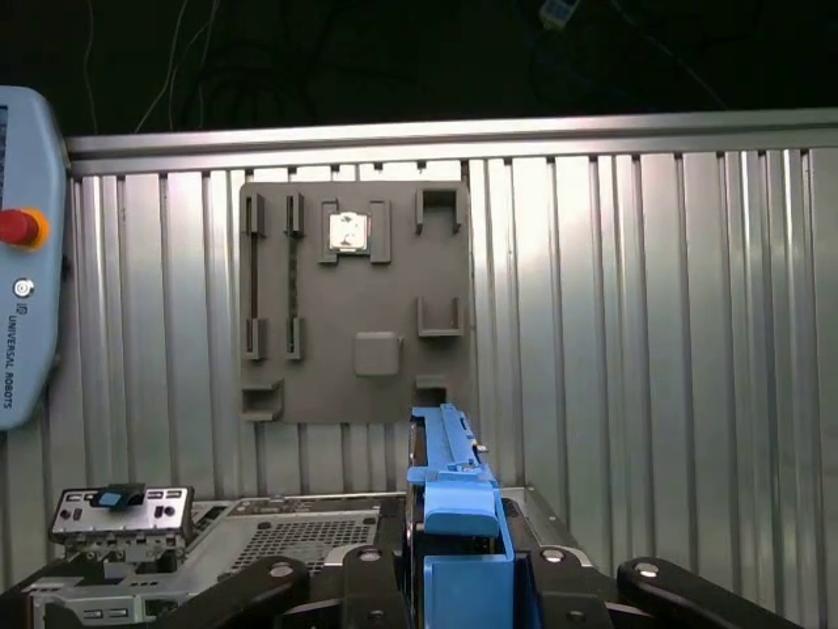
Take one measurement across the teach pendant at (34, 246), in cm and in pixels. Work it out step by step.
True size: about 27.9 cm
Edges: (34, 91), (34, 412)
Size in the image = 412 - 91 = 321 px
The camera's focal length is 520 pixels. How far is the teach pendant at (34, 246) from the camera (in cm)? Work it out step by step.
Distance = focal length * true size / size in the image = 520 * 27.9 / 321 = 45.2 cm
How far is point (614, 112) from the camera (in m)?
1.332
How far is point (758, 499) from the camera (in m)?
0.480
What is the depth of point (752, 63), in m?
1.332
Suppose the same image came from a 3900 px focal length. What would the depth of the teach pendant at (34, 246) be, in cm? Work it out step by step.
Distance = focal length * true size / size in the image = 3900 * 27.9 / 321 = 339.0 cm
